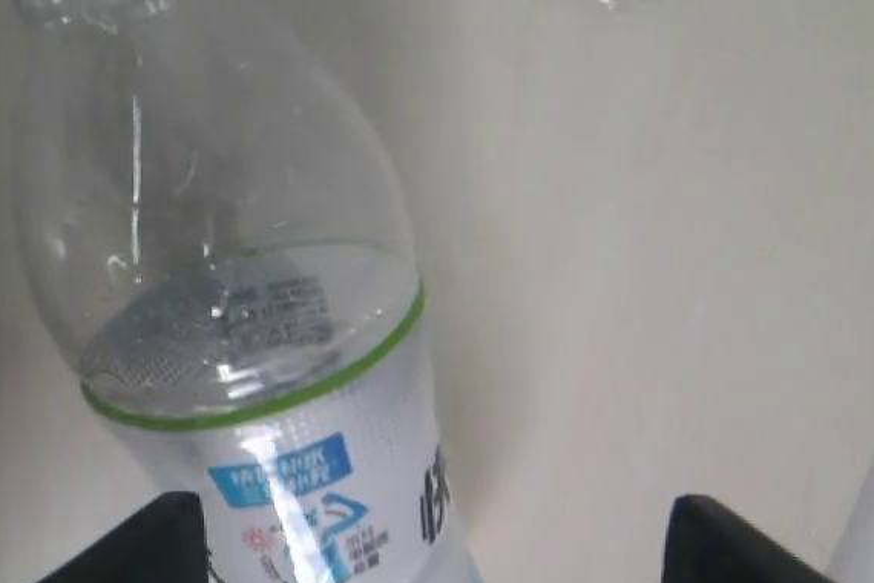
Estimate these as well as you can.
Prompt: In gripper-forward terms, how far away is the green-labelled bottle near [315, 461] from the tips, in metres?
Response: 0.016 metres.

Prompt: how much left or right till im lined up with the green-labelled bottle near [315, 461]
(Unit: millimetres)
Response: Left: 22 millimetres.

